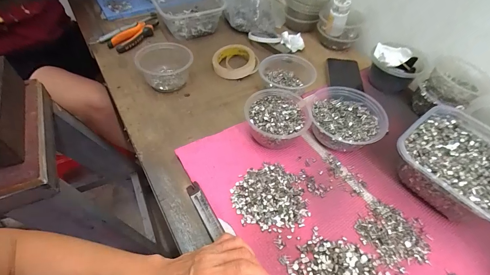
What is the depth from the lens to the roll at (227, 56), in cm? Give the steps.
Edge pixels: (211, 61), (257, 61)
Physical span parallel to the image plane: about 10.8 cm
Span in the image = 257 - 211 = 46 px
Focal length: about 270 px
Distance = focal length * physical span / span in the image = 270 * 10.8 / 46 = 63.4 cm
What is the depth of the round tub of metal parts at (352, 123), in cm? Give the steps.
Edge pixels: (312, 119), (388, 119)
Physical span parallel to the image plane: about 14.1 cm
Span in the image = 388 - 312 = 76 px
Distance = focal length * physical span / span in the image = 270 * 14.1 / 76 = 50.1 cm
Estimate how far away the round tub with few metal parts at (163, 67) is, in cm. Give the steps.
Edge pixels: (134, 60), (193, 60)
Physical span parallel to the image plane: about 13.0 cm
Span in the image = 193 - 134 = 59 px
Distance = focal length * physical span / span in the image = 270 * 13.0 / 59 = 59.5 cm
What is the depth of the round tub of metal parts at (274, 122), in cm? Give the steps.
Edge pixels: (245, 118), (312, 118)
Physical span parallel to the image plane: about 12.3 cm
Span in the image = 312 - 245 = 67 px
Distance = focal length * physical span / span in the image = 270 * 12.3 / 67 = 49.6 cm
